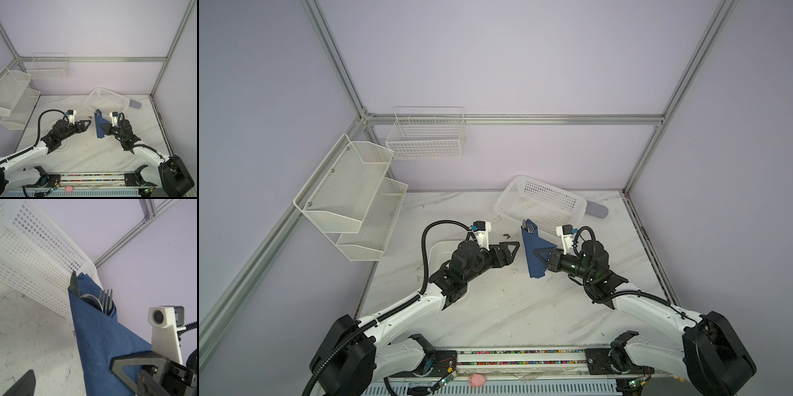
Q1. Do we move right or left to line up with the utensils at (106, 299)?
A1. right

Q2. vertical offset, wrist-cam image, gripper line to the utensils at (106, 299)
[centimeters] No need to be exact. Just the number. Count down as positive.
A2. -2

Q3. What's the remaining forward stroke to the utensils at (106, 299) (centimeters)? No need to be exact. Just the number.
A3. 9

